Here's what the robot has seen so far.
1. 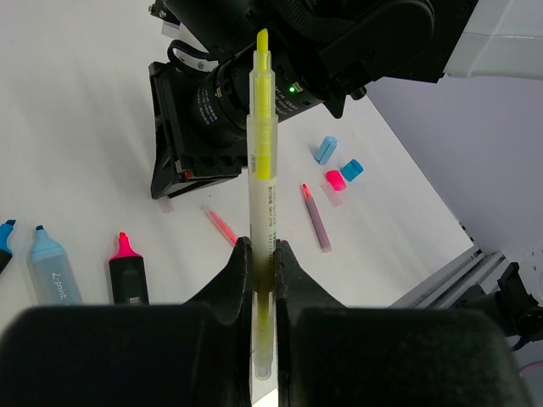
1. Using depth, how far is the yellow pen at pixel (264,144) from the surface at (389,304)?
16.0 inches.
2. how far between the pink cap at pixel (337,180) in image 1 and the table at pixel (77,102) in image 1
14.1 inches.
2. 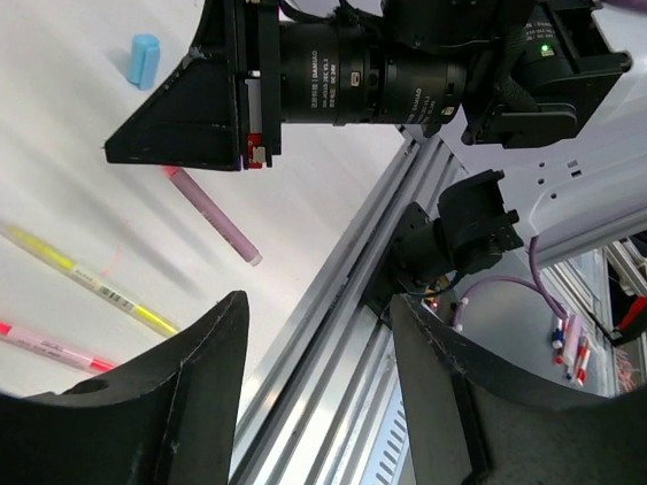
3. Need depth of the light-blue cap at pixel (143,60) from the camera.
15.1 inches.
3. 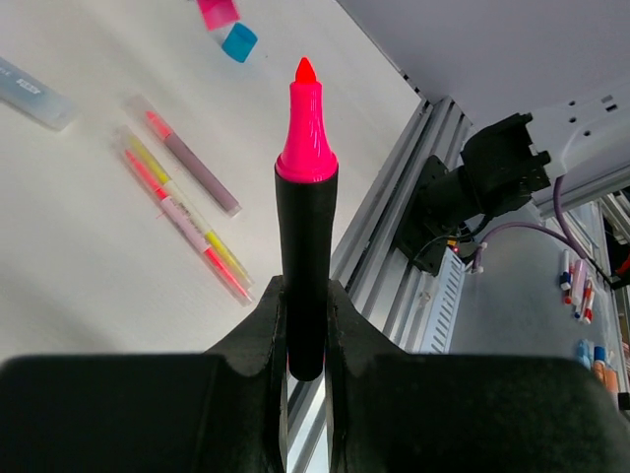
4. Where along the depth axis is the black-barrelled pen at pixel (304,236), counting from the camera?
4.0 inches.
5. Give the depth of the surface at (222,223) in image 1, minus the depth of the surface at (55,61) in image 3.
3.4 inches.
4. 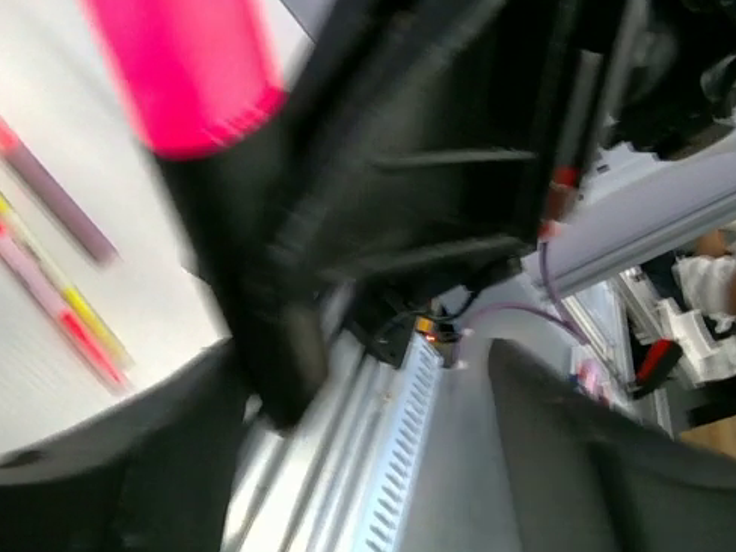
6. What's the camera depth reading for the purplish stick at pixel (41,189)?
12.8 inches.
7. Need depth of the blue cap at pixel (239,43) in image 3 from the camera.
15.0 inches.
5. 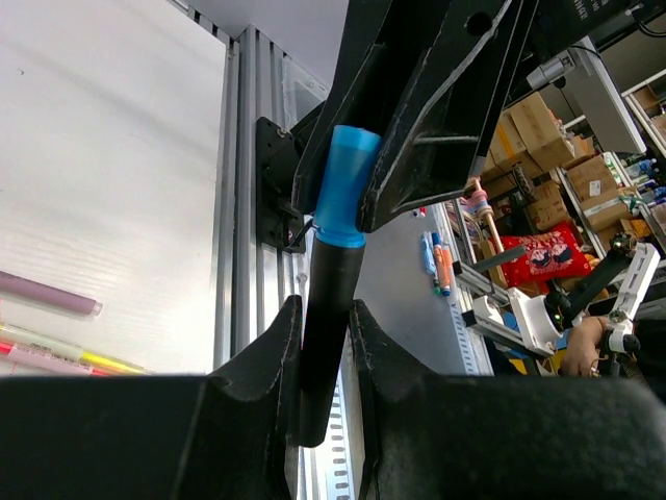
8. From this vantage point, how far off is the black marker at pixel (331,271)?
4.9 inches.
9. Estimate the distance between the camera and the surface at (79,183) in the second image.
13.0 inches.
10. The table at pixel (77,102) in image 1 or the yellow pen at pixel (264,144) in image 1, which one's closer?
The yellow pen.
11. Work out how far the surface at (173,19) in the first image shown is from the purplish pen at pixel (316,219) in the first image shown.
11.2 inches.
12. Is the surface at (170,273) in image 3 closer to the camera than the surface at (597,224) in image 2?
Yes.
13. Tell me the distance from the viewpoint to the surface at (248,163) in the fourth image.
4.1 inches.
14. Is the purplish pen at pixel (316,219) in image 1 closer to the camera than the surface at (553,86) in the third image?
Yes.
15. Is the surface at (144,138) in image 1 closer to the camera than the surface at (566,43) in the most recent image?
No.
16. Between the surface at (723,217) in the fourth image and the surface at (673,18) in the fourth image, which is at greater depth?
The surface at (723,217) in the fourth image.
